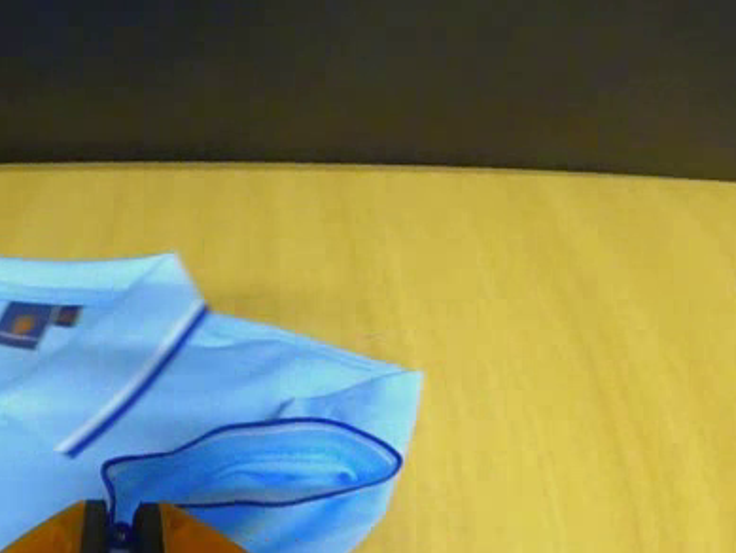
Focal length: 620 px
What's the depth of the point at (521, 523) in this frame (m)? 0.216 metres.
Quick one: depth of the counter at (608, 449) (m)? 0.246 metres.
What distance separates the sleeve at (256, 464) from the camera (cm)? 19.8 centimetres.
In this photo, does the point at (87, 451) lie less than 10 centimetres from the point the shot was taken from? Nope.
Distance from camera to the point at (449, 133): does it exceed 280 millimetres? Yep.
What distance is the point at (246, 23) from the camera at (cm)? 27.6 centimetres.
